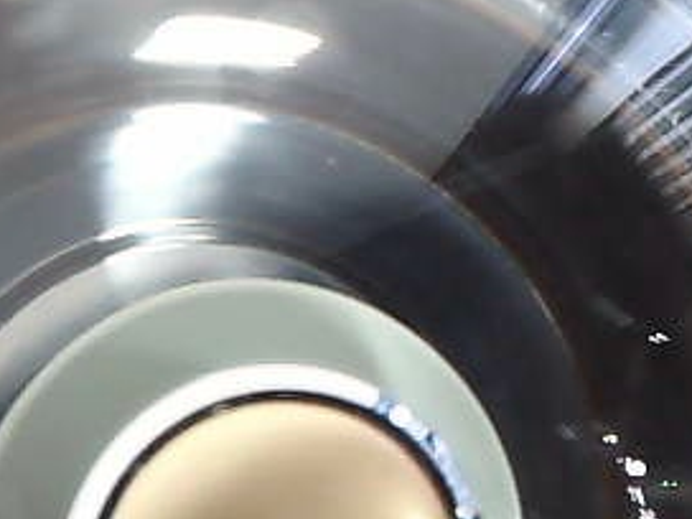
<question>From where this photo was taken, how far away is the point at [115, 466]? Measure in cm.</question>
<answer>Approximately 11.7 centimetres</answer>
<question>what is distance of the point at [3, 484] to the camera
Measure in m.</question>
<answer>Approximately 0.125 metres</answer>
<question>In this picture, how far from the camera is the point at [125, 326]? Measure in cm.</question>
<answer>Approximately 12.8 centimetres</answer>
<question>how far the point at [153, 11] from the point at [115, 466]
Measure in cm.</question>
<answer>Approximately 8.2 centimetres</answer>
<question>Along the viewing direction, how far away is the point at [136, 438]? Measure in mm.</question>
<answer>Approximately 117 millimetres</answer>
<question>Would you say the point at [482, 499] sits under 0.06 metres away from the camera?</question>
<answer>No</answer>
